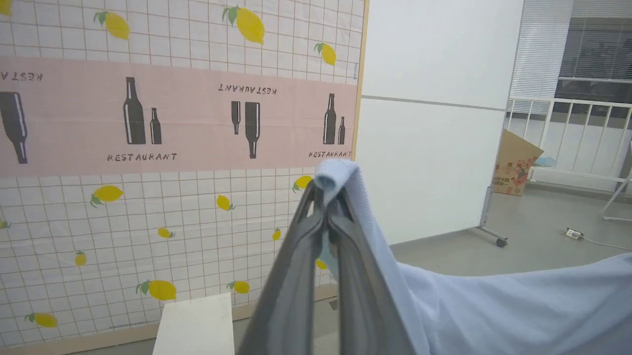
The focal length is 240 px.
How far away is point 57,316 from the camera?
2.157ft

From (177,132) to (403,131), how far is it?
0.944 meters

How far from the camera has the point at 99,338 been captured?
716 mm

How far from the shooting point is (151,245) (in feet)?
2.334

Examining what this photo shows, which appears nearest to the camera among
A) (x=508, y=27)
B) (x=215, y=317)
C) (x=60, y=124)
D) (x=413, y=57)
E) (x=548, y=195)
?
(x=60, y=124)

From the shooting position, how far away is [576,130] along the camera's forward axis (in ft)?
7.736

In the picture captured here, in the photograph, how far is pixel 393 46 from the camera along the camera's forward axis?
100.7 cm

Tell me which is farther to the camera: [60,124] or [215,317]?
[215,317]

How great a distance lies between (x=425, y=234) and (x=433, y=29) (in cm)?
105.9

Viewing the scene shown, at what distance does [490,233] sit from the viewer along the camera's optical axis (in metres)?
1.587

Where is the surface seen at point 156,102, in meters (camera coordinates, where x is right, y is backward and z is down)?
(-0.416, -0.629, -0.177)

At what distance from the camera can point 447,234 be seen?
156.3cm

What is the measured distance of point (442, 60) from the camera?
1.127 metres

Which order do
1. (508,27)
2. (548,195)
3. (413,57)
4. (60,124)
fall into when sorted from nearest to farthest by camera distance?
(60,124) → (413,57) → (508,27) → (548,195)

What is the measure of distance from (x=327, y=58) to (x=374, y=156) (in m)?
0.515

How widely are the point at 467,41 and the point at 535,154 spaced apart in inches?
68.58

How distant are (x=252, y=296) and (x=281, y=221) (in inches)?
12.09

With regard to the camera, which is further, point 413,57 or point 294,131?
point 413,57

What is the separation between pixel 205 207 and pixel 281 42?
547mm

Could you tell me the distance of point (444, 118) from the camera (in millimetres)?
1231

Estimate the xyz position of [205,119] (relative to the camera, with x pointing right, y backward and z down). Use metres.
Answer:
(-0.309, -0.682, -0.143)

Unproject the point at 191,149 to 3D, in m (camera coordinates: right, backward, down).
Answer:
(-0.352, -0.689, -0.057)

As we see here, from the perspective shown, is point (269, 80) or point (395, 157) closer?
point (269, 80)
